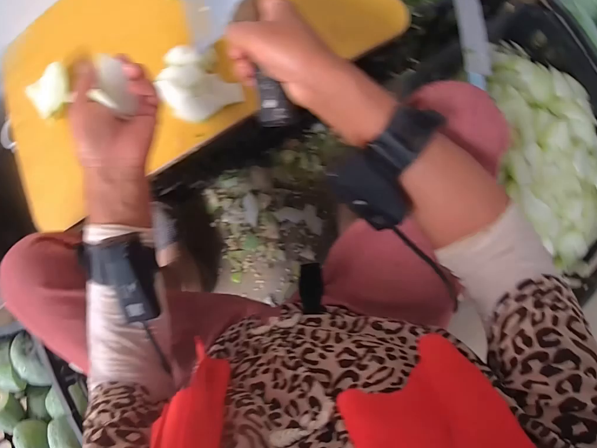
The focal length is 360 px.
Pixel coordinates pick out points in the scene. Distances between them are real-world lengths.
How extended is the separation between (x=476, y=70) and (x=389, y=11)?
6.65 inches

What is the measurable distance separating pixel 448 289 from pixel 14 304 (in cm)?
46.4

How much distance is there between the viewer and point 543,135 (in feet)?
1.528

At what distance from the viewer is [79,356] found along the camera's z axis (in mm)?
313

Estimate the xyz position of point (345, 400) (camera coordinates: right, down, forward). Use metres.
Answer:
(0.032, 0.109, 0.204)

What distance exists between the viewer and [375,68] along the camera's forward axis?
0.593 m

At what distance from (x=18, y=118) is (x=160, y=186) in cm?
30.3

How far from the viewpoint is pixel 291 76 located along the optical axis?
0.835ft

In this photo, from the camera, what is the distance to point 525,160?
470mm

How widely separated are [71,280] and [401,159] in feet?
1.024

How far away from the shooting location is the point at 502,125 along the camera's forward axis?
30.2cm

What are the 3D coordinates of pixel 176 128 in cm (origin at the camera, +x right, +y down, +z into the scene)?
(-14.4, -11.3, 40.2)

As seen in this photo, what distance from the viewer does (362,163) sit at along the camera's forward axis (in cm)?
25.9

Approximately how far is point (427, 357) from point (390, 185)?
0.422 ft

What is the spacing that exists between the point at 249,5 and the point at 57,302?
1.115ft

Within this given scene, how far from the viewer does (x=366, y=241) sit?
0.400m

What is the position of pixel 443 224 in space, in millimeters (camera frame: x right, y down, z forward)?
(121, 3, 283)

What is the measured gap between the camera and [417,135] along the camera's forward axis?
0.832 ft
